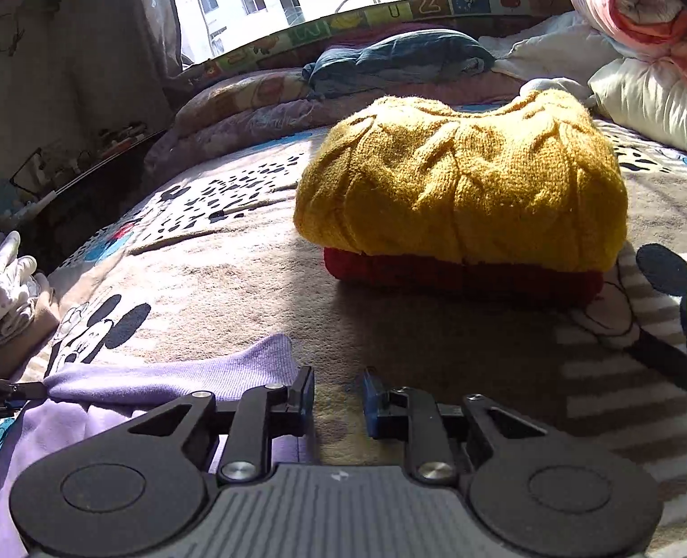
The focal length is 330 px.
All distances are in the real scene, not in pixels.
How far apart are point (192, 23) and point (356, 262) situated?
1.717 meters

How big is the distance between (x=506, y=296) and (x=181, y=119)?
4.536 feet

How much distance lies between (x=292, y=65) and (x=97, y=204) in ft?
3.612

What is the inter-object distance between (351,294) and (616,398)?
191 millimetres

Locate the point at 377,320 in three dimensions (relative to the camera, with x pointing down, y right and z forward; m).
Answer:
(0.027, 0.022, 0.218)

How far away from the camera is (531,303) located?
185 mm

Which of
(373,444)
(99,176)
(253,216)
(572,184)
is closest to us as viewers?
(572,184)

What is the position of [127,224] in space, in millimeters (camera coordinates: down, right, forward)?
(-152, -572, 749)

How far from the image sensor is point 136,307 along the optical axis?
328 mm

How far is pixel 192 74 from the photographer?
1.255 meters

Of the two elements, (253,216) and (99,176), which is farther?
(99,176)

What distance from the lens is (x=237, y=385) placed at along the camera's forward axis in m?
0.167

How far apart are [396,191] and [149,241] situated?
0.526 meters

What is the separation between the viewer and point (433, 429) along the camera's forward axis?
72 millimetres

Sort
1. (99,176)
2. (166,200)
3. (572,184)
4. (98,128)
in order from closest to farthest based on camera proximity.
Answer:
1. (572,184)
2. (166,200)
3. (99,176)
4. (98,128)

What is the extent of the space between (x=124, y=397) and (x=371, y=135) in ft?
0.795

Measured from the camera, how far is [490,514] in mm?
41

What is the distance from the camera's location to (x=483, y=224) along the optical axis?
15.1 cm

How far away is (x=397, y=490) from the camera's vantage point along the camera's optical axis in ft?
0.165

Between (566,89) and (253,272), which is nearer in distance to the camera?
(253,272)

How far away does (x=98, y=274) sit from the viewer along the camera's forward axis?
0.495 metres

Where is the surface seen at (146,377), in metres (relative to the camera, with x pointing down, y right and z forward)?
(0.070, -0.143, 0.206)

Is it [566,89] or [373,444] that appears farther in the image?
[566,89]
